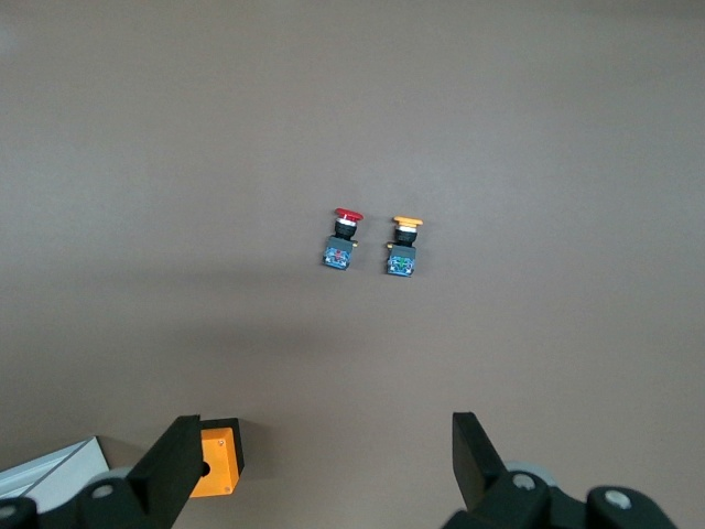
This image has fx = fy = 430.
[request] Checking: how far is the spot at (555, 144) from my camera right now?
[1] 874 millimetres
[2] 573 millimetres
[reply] 2
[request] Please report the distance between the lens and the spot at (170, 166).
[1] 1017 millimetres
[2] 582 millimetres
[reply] 2
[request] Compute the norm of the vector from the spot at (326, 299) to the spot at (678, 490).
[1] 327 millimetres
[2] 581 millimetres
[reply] 2
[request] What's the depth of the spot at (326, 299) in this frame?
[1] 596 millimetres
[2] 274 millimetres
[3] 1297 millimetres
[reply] 1
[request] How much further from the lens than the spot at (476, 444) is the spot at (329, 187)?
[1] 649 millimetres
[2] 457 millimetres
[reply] 2
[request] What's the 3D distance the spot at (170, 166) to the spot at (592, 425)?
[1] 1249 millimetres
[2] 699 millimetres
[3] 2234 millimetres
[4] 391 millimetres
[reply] 2
